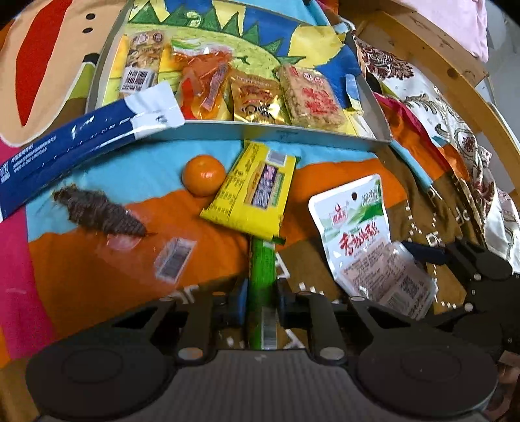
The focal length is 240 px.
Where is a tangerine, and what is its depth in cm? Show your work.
Pixel: (203, 175)
Opposite edges: (191, 194), (214, 157)
Span in the image = √((214 − 191)² + (194 − 157)²) = 44 px
Real span ≈ 3.4 cm
Depth = focal length × real span ÷ span in the image = 240 × 3.4 ÷ 44 = 18.5 cm
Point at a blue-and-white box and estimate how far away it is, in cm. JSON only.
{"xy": [65, 149], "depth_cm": 12.3}
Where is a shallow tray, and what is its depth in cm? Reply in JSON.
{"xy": [292, 131], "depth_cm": 22.0}
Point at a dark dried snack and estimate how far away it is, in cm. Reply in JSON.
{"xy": [97, 211], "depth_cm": 13.5}
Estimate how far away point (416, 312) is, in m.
0.170
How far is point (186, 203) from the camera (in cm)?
17.2
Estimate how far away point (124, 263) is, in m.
0.129
